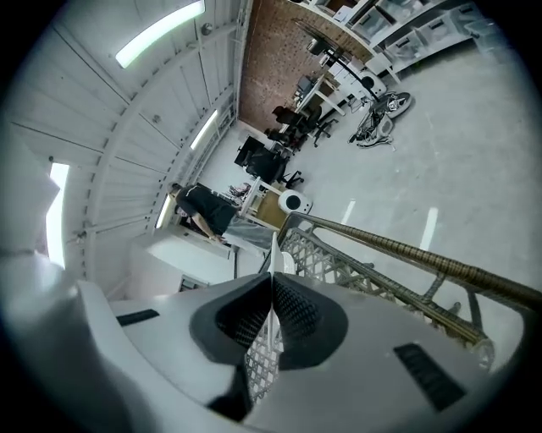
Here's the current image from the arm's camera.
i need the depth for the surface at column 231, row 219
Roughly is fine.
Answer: ~128 centimetres.
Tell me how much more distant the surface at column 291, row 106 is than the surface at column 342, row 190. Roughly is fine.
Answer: ~169 centimetres.
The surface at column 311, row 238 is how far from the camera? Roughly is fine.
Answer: ~32 centimetres.
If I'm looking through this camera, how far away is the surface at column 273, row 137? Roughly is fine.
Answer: ~347 centimetres.
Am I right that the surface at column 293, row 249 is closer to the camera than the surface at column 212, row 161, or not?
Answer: Yes.
